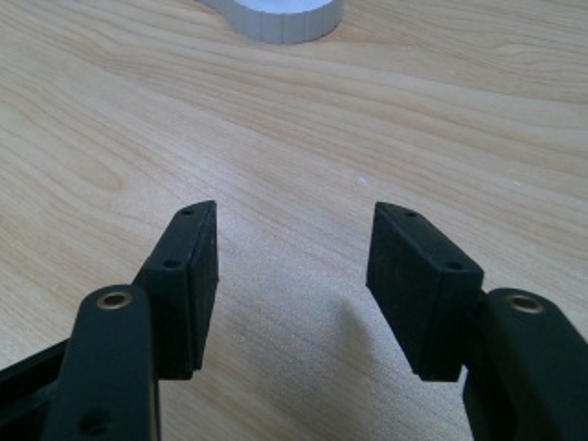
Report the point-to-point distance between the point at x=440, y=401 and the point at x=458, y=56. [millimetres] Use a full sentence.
Going straight from the point at x=440, y=401 to the point at x=458, y=56 covers 152 mm.
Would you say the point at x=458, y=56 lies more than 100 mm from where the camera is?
Yep.
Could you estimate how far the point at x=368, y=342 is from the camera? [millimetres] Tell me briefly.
The point at x=368, y=342 is at a depth of 115 mm.
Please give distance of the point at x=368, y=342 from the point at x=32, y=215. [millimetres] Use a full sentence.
A string stretched from the point at x=368, y=342 to the point at x=32, y=215 would measure 118 mm.
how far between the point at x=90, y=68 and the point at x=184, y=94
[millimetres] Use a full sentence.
The segment joining the point at x=90, y=68 and the point at x=184, y=94 has a length of 49 mm.
